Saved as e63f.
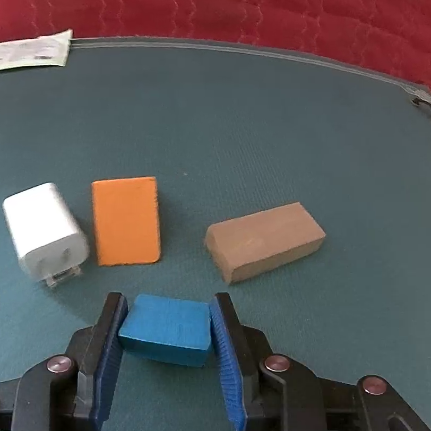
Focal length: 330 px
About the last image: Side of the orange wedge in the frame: left.
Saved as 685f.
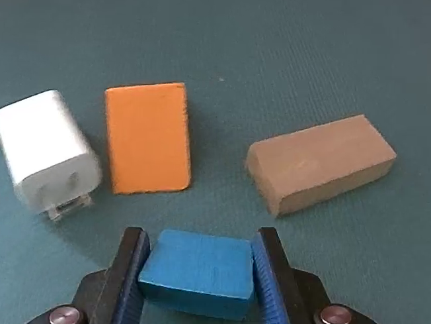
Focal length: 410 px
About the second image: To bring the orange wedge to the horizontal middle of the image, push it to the right.
